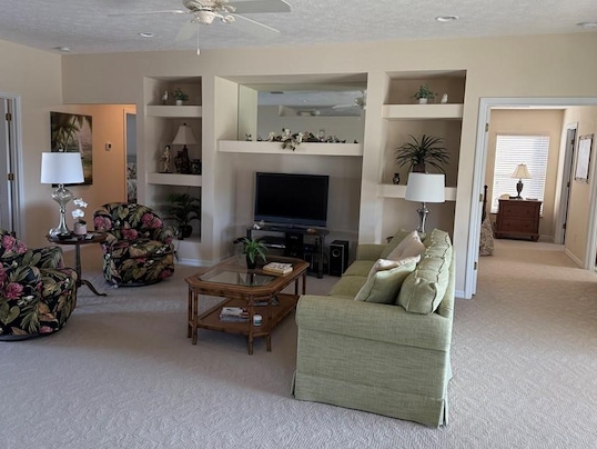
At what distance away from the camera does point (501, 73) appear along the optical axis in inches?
195

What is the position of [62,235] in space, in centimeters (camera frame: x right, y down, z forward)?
(-233, 10, 466)

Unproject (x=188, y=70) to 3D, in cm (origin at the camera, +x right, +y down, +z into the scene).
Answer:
(-139, -193, 594)

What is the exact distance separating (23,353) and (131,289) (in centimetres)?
166

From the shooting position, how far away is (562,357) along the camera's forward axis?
12.6ft

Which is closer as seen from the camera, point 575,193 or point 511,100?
point 511,100

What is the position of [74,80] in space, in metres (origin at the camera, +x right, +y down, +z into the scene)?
(-3.08, -1.98, 6.46)

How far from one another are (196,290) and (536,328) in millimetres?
3060

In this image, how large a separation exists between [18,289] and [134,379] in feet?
4.10

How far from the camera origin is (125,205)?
5.57 m

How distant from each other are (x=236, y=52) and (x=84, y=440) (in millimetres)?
4570

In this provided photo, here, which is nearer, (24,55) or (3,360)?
(3,360)

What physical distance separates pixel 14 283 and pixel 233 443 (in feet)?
7.31

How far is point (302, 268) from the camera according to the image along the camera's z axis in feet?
14.3

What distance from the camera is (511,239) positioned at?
905 cm

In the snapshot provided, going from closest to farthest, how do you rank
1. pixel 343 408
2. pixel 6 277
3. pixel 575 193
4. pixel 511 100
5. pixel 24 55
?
pixel 343 408 < pixel 6 277 < pixel 511 100 < pixel 24 55 < pixel 575 193

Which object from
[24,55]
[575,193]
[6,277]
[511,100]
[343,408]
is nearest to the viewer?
[343,408]

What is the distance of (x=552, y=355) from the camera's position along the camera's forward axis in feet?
12.7

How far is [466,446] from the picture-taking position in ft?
8.70

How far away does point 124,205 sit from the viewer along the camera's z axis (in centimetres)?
557

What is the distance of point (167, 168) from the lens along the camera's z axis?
6550 millimetres

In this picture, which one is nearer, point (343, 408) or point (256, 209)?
point (343, 408)

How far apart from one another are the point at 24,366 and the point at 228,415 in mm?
1589
